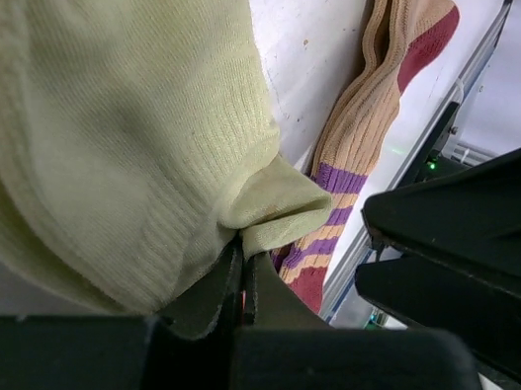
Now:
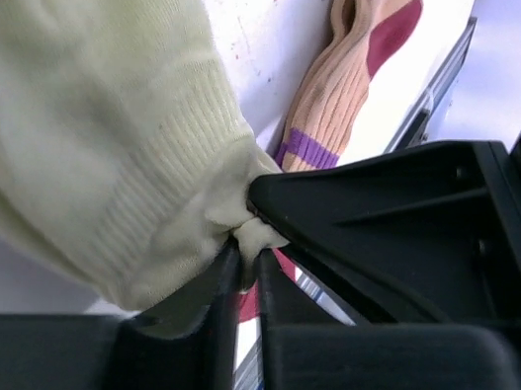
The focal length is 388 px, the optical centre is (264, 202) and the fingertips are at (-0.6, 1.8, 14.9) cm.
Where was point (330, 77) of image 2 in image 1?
[361, 108]
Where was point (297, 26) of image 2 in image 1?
[327, 62]
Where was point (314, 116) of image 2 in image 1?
[344, 147]
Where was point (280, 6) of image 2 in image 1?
[310, 48]
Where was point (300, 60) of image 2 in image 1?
[328, 93]
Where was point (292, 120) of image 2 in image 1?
[320, 155]
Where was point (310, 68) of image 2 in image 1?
[340, 99]
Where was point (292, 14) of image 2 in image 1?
[322, 52]
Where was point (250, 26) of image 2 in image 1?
[280, 75]
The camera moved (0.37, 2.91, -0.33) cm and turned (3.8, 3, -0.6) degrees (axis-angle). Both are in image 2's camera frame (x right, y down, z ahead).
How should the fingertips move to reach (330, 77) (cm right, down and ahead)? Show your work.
Same point in image 1: (361, 108)
Lens distortion: small
Corrected for the turn = (361, 108) rotated by (-3.8, -3, 0.6) degrees = (339, 137)
Parallax in y = 137 − 77 = 60 px
Pixels from centre = 137 − 202 = -65 px
Depth = (focal length × move down − pixels from centre × move ahead) / parallax = (388 × 2.91 − (-65) × (-0.33)) / 60 = (1129.08 − 21.45) / 60 = 1107.63 / 60 = 18.5 cm
Right of the camera = (x − centre x) × depth / focal length = (330 − 264) × 18.5 / 388 = 3.1 cm
Down from the camera = (y − centre y) × depth / focal length = (77 − 202) × 18.5 / 388 = -6.0 cm
From the fingertips = (right, down, depth) − fingertips = (3.1, -6.0, 18.5) − (-0.6, 1.8, 14.9) = (3.7, -7.8, 3.6) cm
If I closed now, would that point be between the fingertips? no
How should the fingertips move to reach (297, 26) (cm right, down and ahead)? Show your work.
Same point in image 1: (327, 62)
Lens distortion: small
Corrected for the turn = (327, 62) rotated by (-3.8, -3, 0.6) degrees = (306, 92)
Parallax in y = 92 − 26 = 66 px
Pixels from centre = 92 − 202 = -110 px
Depth = (focal length × move down − pixels from centre × move ahead) / parallax = (388 × 2.91 − (-110) × (-0.33)) / 66 = (1129.08 − 36.3) / 66 = 1092.78 / 66 = 16.6 cm
Right of the camera = (x − centre x) × depth / focal length = (297 − 264) × 16.6 / 388 = 1.4 cm
Down from the camera = (y − centre y) × depth / focal length = (26 − 202) × 16.6 / 388 = -7.5 cm
From the fingertips = (right, down, depth) − fingertips = (1.4, -7.5, 16.6) − (-0.6, 1.8, 14.9) = (2.0, -9.3, 1.7) cm
If I closed now, would that point be between the fingertips? no
